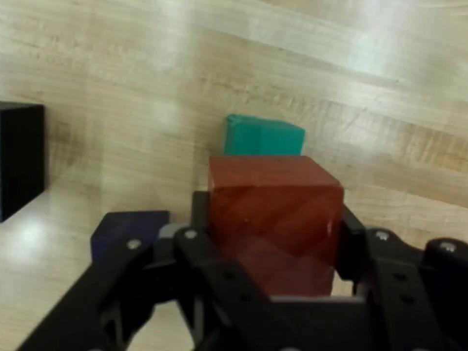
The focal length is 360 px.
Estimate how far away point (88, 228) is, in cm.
28.8
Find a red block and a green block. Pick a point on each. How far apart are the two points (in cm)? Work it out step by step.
Red block: at (273, 210), depth ≈ 13.5 cm
Green block: at (265, 138), depth ≈ 22.6 cm
Difference in the image plane ≈ 3.9 cm
Depth difference = 22.6 − 13.5 = 9.1 cm
Total distance = √(difference in the image plane² + depth difference²) = √(3.9² + 9.1²) = 9.9 cm
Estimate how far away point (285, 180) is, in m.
0.138
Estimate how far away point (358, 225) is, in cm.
13.4
